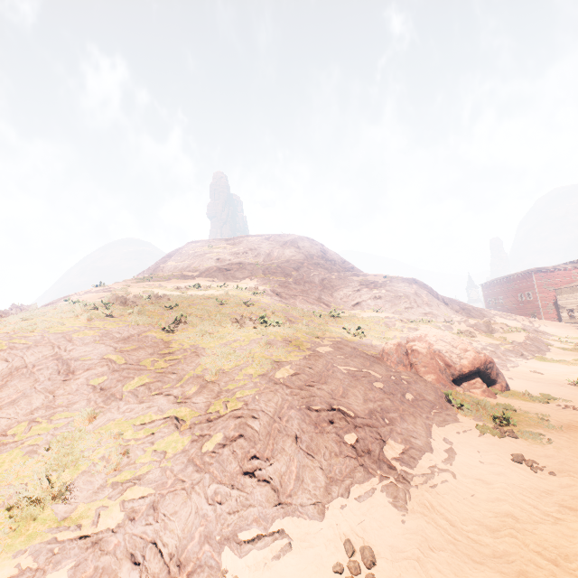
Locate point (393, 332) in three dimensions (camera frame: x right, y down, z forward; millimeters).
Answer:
(6491, 2726, 17984)

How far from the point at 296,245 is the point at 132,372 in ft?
141

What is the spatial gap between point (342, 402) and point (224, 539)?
444 cm

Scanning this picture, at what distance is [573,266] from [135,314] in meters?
74.8

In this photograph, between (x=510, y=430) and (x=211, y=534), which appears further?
(x=510, y=430)

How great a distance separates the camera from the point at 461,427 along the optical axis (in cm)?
877

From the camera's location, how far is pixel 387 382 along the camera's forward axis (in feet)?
33.7

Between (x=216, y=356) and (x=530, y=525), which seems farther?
(x=216, y=356)

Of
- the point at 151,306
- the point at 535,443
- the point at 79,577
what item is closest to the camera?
the point at 79,577

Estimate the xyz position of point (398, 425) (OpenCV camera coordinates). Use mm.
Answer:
(3106, 3873, 8180)

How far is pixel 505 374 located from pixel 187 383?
16.1m

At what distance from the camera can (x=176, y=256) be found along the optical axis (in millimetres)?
46594

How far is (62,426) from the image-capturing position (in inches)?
259

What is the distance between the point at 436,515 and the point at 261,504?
337cm

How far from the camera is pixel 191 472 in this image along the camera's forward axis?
225 inches

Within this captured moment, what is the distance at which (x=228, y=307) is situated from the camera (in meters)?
16.6

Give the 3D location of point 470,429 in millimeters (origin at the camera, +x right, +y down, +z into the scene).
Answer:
(5482, 4252, 8750)

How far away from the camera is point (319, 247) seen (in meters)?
50.2

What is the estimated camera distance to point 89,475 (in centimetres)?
543

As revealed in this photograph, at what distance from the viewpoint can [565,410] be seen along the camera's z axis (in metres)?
10.8

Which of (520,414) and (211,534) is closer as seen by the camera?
(211,534)

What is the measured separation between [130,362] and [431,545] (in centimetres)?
858

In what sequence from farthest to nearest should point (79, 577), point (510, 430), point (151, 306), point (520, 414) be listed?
point (151, 306) → point (520, 414) → point (510, 430) → point (79, 577)
